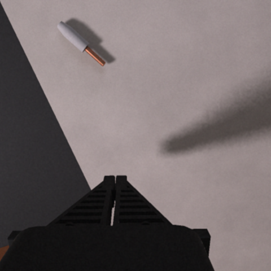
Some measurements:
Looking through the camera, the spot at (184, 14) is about 166 millimetres away.
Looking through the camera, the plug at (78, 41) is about 158 millimetres away.
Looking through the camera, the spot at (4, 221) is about 212 millimetres away.
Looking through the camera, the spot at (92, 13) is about 160 millimetres away.
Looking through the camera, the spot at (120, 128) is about 190 millimetres away.
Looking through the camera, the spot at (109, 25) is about 164 millimetres away.
